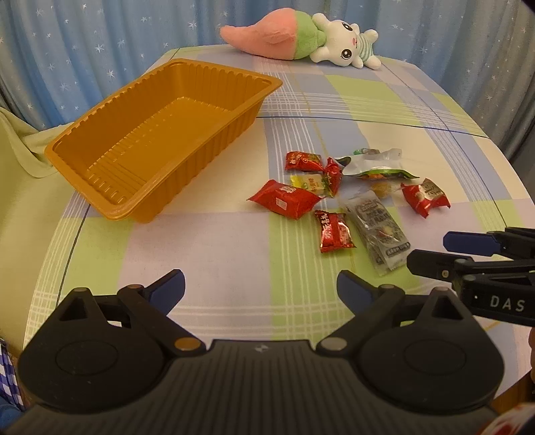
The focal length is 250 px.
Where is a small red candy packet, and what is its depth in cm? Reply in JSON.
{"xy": [290, 201], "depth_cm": 23.0}
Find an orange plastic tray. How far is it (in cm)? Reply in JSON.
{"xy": [140, 145], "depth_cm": 32.0}
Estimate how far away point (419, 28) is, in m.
0.530
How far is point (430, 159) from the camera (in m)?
0.318
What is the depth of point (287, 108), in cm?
37.7
